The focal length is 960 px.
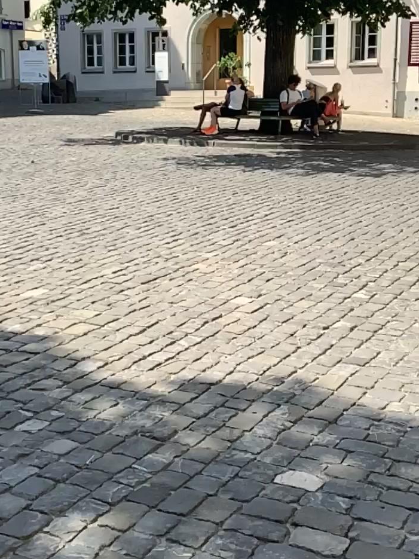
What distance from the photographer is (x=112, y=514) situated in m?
3.22

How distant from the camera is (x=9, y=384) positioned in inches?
176

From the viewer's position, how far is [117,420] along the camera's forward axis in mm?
4044

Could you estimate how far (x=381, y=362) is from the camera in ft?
15.7

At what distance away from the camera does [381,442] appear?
12.6 feet

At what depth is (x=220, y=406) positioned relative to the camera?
4202 millimetres

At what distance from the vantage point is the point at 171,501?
10.9 ft
